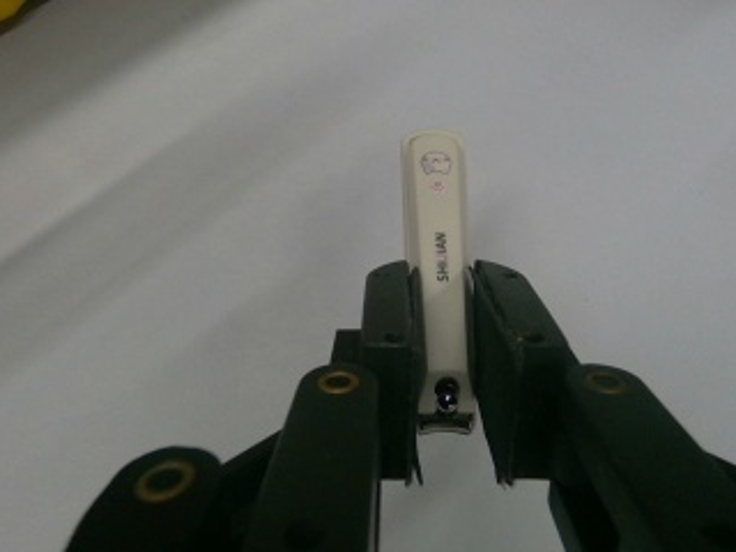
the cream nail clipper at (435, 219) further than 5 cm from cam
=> yep
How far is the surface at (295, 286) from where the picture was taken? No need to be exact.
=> 0.16 m
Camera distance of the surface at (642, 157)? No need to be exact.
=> 0.18 m
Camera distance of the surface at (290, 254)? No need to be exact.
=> 0.16 m
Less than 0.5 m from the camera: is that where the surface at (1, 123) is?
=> yep
